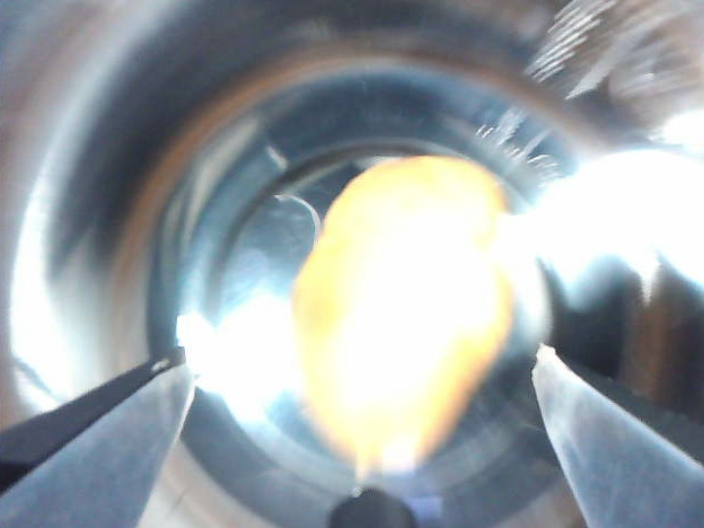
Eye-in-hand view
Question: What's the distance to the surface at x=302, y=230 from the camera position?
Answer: The distance between the lens and the surface at x=302, y=230 is 19.2 centimeters.

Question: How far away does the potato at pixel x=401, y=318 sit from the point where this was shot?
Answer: The image puts the potato at pixel x=401, y=318 at a depth of 12.8 centimeters.

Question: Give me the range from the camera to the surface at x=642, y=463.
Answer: The camera is separated from the surface at x=642, y=463 by 8.5 centimeters.

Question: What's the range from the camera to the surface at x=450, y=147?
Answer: In this image, the depth of the surface at x=450, y=147 is roughly 18.7 centimeters.

